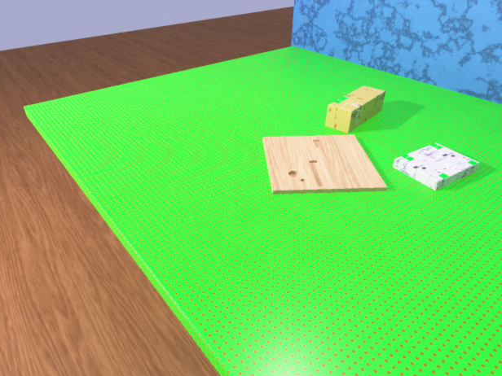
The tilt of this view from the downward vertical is 55 degrees.
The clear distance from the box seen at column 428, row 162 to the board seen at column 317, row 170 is 39 mm.
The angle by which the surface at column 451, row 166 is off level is 0 degrees.
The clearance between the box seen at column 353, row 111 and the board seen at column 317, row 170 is 21 mm.
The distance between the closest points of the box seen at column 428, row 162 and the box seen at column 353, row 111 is 148 mm.
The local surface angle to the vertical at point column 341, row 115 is 0 degrees.
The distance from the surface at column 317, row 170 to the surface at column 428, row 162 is 202 mm.
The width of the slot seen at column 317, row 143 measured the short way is 14 mm.
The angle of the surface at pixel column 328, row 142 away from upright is 90 degrees.
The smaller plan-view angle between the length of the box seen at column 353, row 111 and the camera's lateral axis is 49 degrees.
